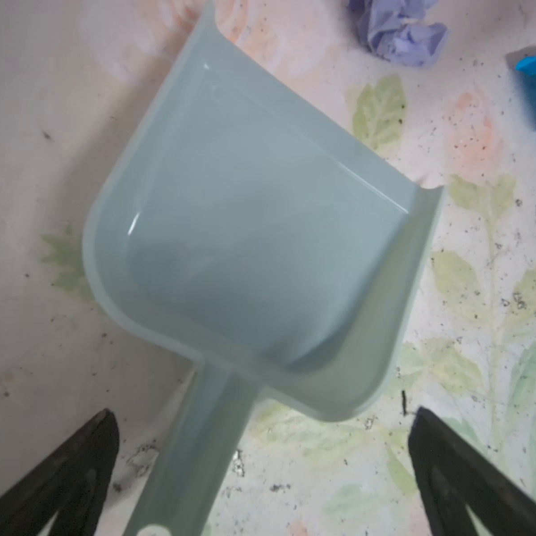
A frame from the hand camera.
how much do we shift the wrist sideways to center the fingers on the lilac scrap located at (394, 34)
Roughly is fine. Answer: 6 centimetres right or so.
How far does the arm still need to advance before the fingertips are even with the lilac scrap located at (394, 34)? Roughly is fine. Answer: The lilac scrap located at (394, 34) is 10 centimetres ahead.
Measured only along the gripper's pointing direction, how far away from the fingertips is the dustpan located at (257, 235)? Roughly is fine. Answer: 6 centimetres or so.
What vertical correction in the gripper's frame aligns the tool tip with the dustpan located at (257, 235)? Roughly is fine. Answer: The up/down offset of the dustpan located at (257, 235) from the tool axis, in the gripper's frame, is 4 centimetres up.
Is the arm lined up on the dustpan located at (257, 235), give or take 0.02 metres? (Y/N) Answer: N.
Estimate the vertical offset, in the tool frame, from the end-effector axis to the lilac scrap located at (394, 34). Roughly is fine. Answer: The up/down move of the end effector in its own frame that lines it up with the lilac scrap located at (394, 34) is 11 centimetres up.
